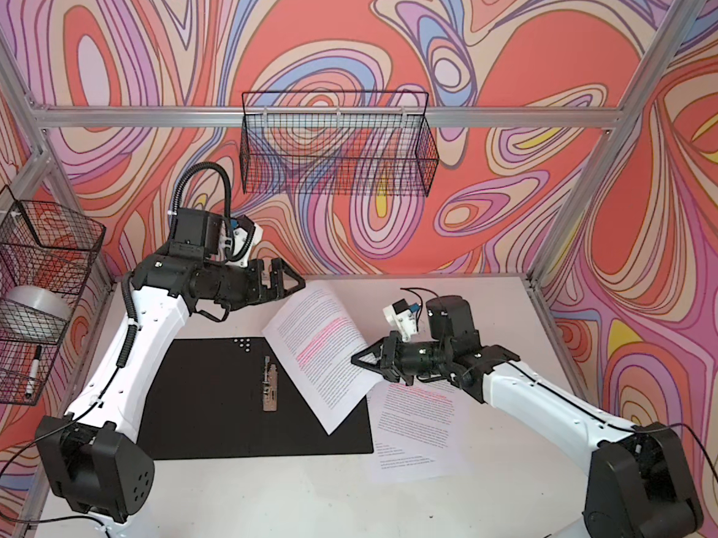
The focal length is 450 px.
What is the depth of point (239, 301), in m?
0.718
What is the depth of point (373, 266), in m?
1.263
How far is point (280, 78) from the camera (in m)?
0.893
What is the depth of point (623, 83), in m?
0.892
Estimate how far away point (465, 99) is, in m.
0.930
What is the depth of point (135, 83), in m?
0.893
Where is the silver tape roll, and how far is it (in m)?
(37, 314), 0.714 m
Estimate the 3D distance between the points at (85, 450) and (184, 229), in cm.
30.5
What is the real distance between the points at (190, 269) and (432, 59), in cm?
66.9
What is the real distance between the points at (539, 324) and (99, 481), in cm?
107.6
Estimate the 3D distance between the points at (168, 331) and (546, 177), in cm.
97.1
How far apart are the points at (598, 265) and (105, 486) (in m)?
1.095
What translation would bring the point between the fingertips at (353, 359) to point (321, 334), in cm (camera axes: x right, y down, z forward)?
-5.7, -4.6, 5.9
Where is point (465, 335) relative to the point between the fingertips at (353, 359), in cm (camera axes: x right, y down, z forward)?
15.5, -5.0, -14.8
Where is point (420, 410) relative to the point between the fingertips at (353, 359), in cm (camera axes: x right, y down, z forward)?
16.1, 12.2, 14.3
